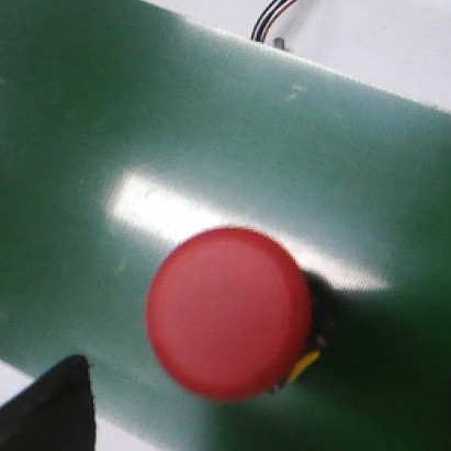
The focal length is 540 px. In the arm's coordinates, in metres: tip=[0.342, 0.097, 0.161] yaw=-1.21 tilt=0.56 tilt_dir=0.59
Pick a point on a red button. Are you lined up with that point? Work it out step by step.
Red button: at (229, 299)
Where the gripper would land: (282, 393)
Offset right in the picture ~ -0.008 m
Offset up in the picture ~ 0.019 m
Picture right, in the arm's axes = (cos(yaw), sin(yaw)) = (cos(-1.21), sin(-1.21)) = (0.353, -0.936)
Picture up, in the arm's axes = (-sin(yaw), cos(yaw)) = (0.936, 0.353)
Move = offset right * picture right + offset up * picture up = -0.008 * (0.353, -0.936) + 0.019 * (0.936, 0.353) = (0.015, 0.014) m
Target = tip + move = (0.342, 0.097) + (0.015, 0.014) = (0.357, 0.111) m
Length of the move = sqrt(0.015**2 + 0.014**2) = 0.021 m
Lined up (within 0.02 m)? 0.021 >= 0.02, so no
